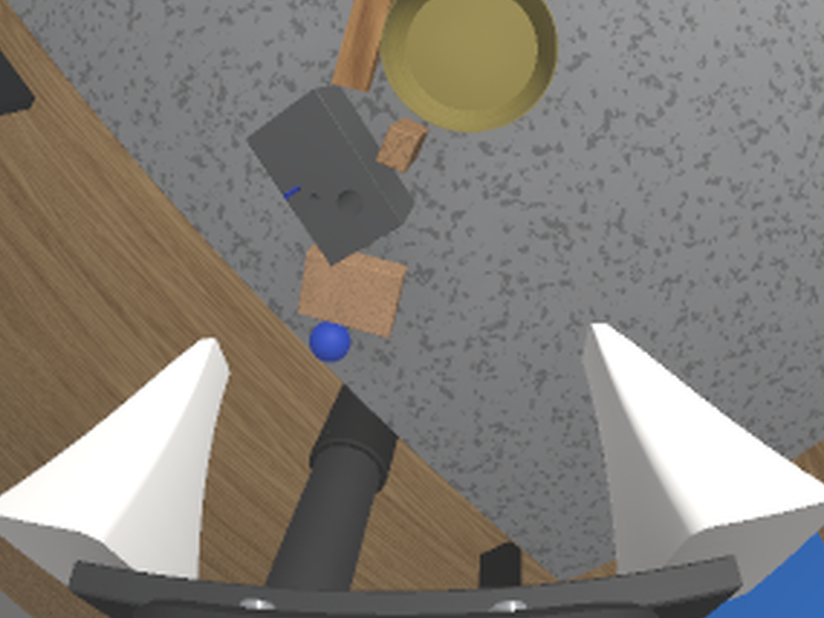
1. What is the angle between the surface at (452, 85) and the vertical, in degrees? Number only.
90
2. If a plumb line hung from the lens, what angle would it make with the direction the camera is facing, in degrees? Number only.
27
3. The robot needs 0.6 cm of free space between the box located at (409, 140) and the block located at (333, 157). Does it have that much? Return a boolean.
True
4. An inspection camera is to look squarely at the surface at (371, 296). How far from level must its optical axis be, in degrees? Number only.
90
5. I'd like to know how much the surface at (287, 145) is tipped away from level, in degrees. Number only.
0
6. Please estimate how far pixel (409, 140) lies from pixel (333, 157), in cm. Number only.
5.8
